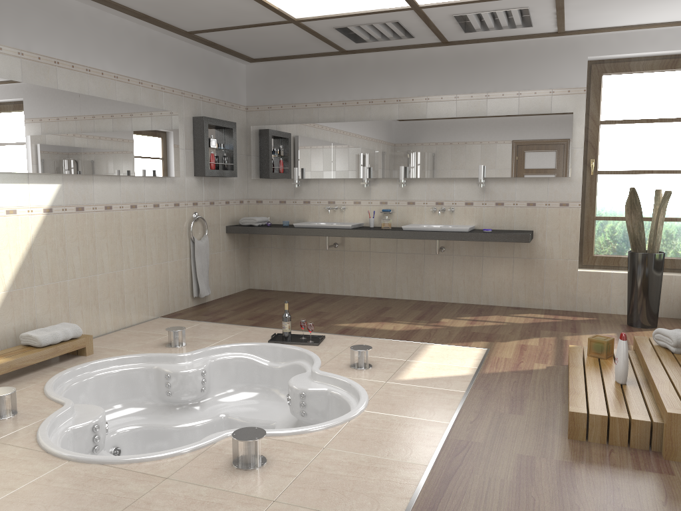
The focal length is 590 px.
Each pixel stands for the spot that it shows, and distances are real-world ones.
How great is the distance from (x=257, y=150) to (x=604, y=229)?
378 centimetres

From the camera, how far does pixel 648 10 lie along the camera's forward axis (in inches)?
185

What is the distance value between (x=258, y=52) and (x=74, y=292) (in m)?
3.13

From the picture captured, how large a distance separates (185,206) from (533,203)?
343cm

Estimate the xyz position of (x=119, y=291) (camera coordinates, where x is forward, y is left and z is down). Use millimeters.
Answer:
(5000, 1875, 302)

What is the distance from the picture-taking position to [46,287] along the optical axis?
429cm

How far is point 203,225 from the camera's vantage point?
6.12 m

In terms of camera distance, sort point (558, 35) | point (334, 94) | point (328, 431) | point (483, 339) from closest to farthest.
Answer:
point (328, 431) → point (483, 339) → point (558, 35) → point (334, 94)

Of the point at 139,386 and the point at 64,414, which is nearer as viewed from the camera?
the point at 64,414

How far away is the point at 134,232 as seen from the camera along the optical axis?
5.14 m

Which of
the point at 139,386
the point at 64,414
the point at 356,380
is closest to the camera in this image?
the point at 64,414

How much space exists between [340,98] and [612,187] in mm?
2926

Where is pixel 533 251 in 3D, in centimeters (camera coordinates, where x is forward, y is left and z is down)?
(585, -192, -4)

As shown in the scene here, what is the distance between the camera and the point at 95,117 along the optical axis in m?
4.56

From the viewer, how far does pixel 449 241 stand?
20.1 ft

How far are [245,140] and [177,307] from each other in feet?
7.17

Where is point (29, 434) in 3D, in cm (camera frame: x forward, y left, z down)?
(289, 152, 88)

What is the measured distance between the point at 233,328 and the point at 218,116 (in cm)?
246

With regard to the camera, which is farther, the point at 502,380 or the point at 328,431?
the point at 502,380

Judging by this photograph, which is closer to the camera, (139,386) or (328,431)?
(328,431)

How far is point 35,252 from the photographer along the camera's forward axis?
4.19 m

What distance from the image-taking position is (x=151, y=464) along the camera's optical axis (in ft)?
8.46

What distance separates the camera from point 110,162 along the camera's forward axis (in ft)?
15.5
